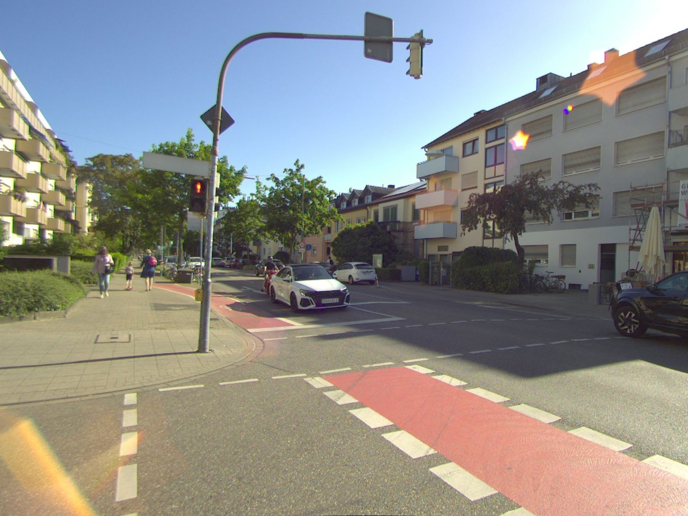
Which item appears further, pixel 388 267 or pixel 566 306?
pixel 388 267

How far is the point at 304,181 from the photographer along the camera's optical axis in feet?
140

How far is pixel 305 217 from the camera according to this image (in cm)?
4550

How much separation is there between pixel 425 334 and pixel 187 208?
512 centimetres

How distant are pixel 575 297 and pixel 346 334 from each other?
14.0 m

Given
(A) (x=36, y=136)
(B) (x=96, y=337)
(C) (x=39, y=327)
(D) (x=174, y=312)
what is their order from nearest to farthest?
(B) (x=96, y=337) < (C) (x=39, y=327) < (D) (x=174, y=312) < (A) (x=36, y=136)

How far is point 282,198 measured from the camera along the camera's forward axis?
40392 mm

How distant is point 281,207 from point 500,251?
77.4 ft

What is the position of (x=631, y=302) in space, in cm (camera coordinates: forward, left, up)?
(944, -668, -100)

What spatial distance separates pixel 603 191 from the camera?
24.0 meters

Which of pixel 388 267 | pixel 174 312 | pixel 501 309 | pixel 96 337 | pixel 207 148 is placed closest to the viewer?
pixel 207 148

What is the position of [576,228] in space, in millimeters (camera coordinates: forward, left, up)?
(25473, -14438, 1790)

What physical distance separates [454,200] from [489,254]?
38.3 feet

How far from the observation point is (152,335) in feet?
27.6

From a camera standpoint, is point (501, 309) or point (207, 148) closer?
point (207, 148)

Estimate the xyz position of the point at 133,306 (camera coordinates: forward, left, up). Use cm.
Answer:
(1224, 586, -131)

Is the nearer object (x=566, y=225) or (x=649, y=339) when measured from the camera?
(x=649, y=339)

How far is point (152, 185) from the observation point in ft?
88.4

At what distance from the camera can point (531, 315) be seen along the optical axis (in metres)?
12.4

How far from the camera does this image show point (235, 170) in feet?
105

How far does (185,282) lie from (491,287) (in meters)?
16.3

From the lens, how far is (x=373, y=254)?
1407 inches

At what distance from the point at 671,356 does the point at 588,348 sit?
120 cm
